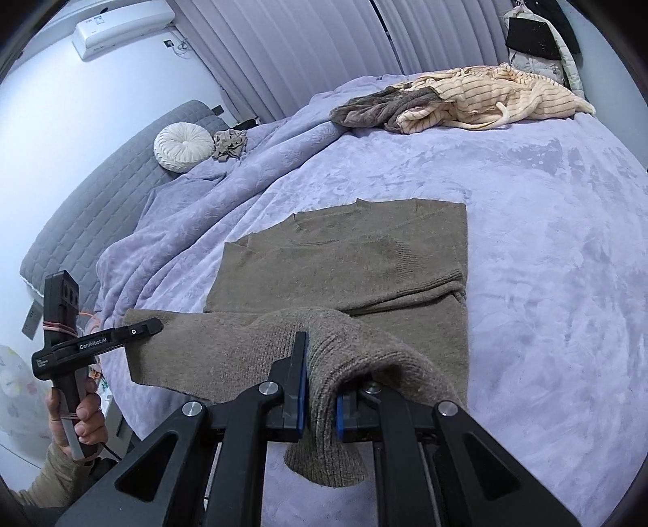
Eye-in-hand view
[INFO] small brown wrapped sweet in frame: NO
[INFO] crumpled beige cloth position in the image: [231, 143]
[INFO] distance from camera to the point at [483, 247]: 26.0 cm
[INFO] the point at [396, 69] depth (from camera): 118.5 cm
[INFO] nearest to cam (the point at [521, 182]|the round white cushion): the point at [521, 182]
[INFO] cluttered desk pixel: no cluttered desk visible
